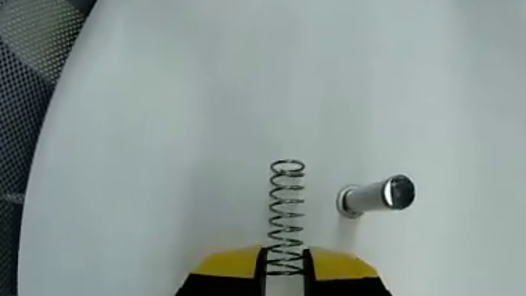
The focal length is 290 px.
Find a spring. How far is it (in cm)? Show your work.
Pixel: (285, 198)
Endpoints: (269, 217), (302, 218)
Size in the image = √((302 - 269)² + (218 - 217)²) = 33 px
Physical size ≈ 1.7 cm
Distance from the camera = focal length × physical size / size in the image = 290 × 1.7 / 33 = 14.9 cm
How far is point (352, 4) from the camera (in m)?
0.19
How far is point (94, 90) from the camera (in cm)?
16.1
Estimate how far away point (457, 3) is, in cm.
19.5
